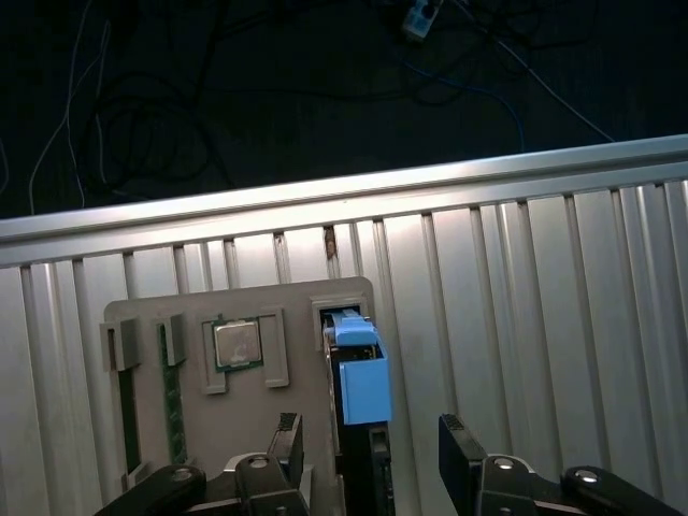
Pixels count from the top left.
- the processor chip distance to camera (meters): 0.319
- ribbed metal table position in the image: (516,324)
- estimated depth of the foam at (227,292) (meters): No foam visible
- distance from camera to the grey holder plate at (247,429) (meters): 0.325
